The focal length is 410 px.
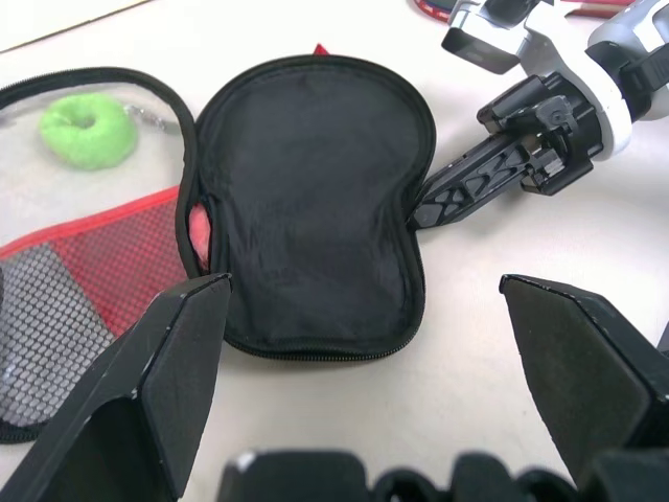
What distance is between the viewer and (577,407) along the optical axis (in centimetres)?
7.4

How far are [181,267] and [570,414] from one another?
202 millimetres

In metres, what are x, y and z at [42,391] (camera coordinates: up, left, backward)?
(-0.066, 0.138, -0.193)

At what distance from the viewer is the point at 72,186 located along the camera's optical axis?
10.67 inches

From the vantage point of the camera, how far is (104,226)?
248 millimetres

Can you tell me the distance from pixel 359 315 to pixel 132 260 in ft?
0.43

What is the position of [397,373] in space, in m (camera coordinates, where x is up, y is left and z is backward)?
(-0.058, -0.030, -0.195)

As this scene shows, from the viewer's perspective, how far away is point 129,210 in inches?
9.90

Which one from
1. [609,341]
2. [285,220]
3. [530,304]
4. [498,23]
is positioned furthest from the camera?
[285,220]

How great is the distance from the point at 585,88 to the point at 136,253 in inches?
9.80

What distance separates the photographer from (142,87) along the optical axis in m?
0.32

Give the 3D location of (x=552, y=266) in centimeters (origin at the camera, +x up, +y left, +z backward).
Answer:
(-0.8, -12.0, -22.5)

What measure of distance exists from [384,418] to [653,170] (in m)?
0.24

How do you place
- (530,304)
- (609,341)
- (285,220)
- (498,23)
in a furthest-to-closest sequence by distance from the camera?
(285,220), (498,23), (530,304), (609,341)

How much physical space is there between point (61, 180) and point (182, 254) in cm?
12.5

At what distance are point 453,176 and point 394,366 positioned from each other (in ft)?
0.36

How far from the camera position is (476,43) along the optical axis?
0.653ft

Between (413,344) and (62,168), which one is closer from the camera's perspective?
(413,344)

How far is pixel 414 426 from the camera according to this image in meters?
0.18

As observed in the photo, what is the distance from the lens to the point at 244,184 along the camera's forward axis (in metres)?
0.26

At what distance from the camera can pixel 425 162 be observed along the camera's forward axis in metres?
0.28

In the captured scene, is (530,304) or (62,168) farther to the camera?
(62,168)

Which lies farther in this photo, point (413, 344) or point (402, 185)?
point (402, 185)
